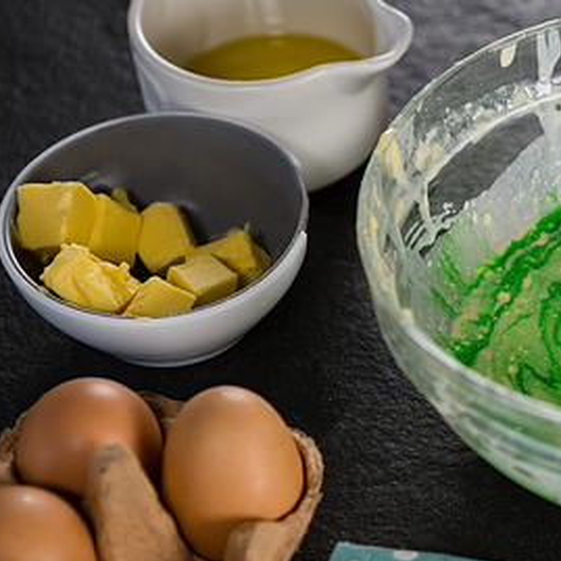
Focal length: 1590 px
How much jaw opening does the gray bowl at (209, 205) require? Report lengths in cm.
Approx. 11.9 cm.
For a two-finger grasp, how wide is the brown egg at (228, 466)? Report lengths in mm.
Approx. 45 mm.
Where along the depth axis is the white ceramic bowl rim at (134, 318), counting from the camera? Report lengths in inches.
Approx. 21.5 in.
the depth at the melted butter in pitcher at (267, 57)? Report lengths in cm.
Approx. 65.7 cm.
